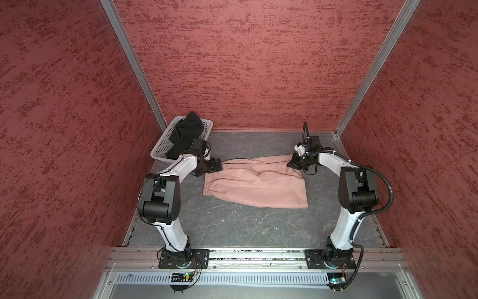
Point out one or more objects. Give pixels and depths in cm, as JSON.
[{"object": "black shorts in basket", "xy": [190, 127], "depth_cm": 112.4}]
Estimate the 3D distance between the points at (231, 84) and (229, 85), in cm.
1.1
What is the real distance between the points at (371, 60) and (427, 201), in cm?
68.0
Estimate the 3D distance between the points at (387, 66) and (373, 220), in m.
0.754
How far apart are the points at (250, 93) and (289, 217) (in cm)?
69.5
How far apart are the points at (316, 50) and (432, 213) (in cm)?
80.0
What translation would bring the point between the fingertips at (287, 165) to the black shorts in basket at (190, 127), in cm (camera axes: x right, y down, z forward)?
-57.4, -22.1, 13.1
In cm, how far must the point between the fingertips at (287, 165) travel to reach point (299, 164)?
10.6
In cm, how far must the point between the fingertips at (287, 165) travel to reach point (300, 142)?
14.2
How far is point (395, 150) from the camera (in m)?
0.808
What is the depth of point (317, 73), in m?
0.946
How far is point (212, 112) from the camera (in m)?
1.154
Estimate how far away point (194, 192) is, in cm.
94.8
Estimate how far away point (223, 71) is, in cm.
93.2
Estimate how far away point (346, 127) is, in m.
1.199
